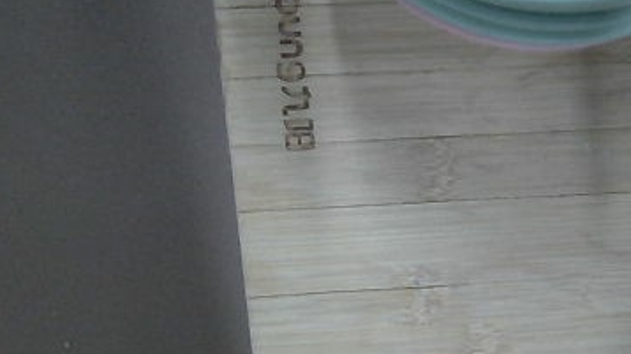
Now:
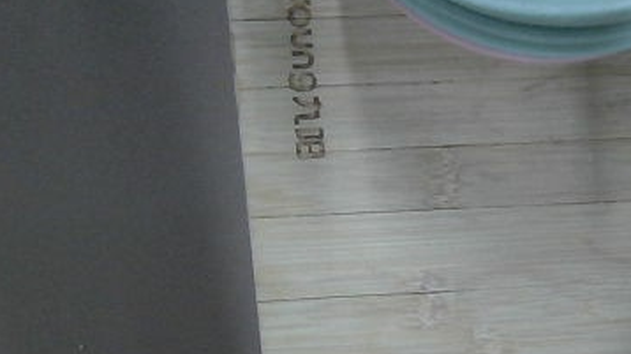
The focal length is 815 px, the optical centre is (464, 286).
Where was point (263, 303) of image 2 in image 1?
[253, 299]
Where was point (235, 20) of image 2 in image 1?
[221, 7]
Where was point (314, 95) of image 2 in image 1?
[303, 85]
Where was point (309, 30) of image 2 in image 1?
[297, 18]
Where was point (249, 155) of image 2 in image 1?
[236, 148]
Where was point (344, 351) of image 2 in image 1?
[336, 348]
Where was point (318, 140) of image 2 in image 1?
[307, 131]
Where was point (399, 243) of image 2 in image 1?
[392, 237]
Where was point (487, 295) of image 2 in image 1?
[482, 289]
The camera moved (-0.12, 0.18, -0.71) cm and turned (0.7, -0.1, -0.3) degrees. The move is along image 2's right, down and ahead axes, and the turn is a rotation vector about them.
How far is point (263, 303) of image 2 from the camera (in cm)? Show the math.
Match in image 1: (253, 299)
Lens distortion: small
Corrected for the turn = (253, 299) rotated by (-0.7, 0.1, 0.3) degrees = (254, 308)
Disparity in x = 254 - 263 = -9 px, too small to triangulate
Depth ≈ 29.7 cm
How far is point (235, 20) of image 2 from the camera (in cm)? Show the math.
Match in image 1: (221, 7)
Lens distortion: small
Corrected for the turn = (221, 7) rotated by (-0.7, 0.1, 0.3) degrees = (225, 17)
Disparity in x = 225 - 235 = -10 px
Pixels from centre = 225 - 464 = -239 px
Depth = (focal length · move right - pixels from centre · move ahead) / disparity = (815 · (-0.12) - (-239) · (-0.71)) / (-10) = (-97.8 - 169.69) / (-10) = -267.49 / (-10) = 26.7 cm
